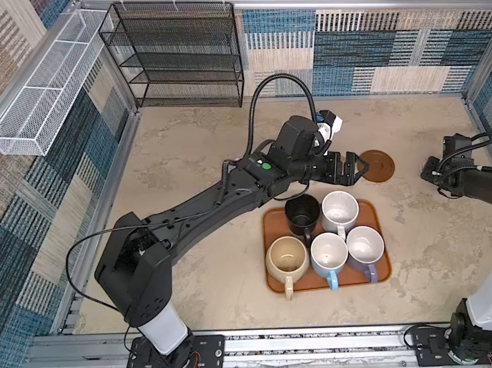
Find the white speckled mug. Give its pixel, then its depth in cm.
(340, 208), 92.8 cm
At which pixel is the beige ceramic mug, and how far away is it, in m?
(288, 257), 0.866 m
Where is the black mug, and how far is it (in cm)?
(302, 210), 89.6 cm
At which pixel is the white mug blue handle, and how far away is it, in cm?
(329, 250), 83.3 cm
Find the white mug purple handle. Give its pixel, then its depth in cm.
(365, 245), 86.6 cm
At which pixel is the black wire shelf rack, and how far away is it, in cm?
(170, 54), 111.5 cm
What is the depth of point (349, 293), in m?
0.83
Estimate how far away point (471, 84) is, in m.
1.21
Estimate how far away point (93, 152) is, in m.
1.03
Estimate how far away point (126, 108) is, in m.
1.24
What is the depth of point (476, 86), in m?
1.22
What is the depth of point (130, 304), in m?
0.44
